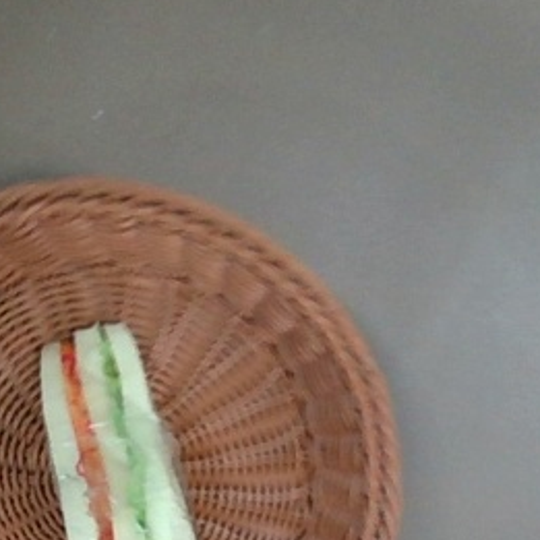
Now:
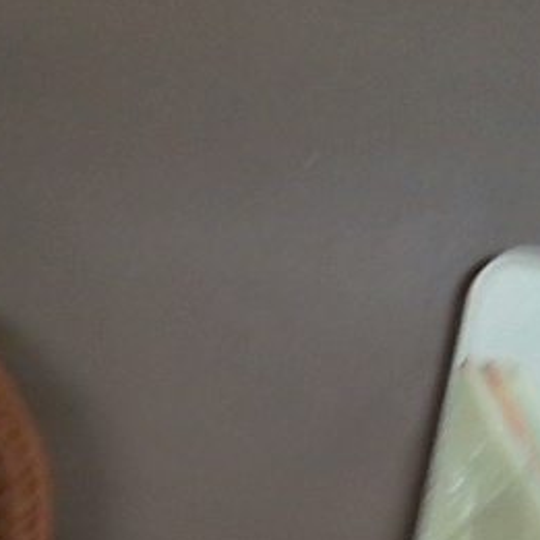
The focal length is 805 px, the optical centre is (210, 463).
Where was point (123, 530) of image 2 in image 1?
out of view
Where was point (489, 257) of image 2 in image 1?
out of view
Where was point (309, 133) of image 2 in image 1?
out of view
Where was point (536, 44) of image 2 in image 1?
out of view
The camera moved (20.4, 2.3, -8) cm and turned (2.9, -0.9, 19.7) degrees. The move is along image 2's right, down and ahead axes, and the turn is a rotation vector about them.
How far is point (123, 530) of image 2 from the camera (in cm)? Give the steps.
Match in image 1: out of view, so can't triangulate
Estimated depth ≈ 53.5 cm
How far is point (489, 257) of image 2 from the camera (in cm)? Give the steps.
Match in image 1: out of view, so can't triangulate
Estimated depth ≈ 52.1 cm
